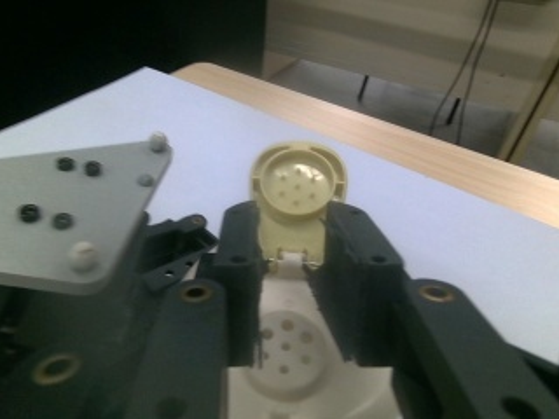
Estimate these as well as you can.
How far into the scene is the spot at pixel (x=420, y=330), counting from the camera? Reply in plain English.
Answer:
The spot at pixel (x=420, y=330) is at a depth of 0.06 meters.
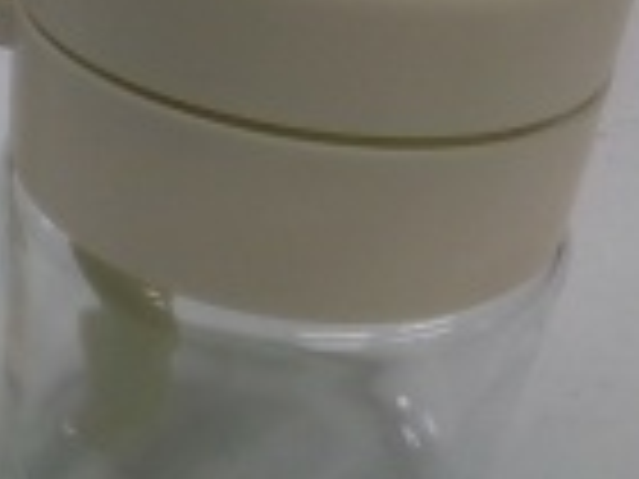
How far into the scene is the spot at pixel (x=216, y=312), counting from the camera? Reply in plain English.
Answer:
The spot at pixel (x=216, y=312) is at a depth of 0.12 meters.
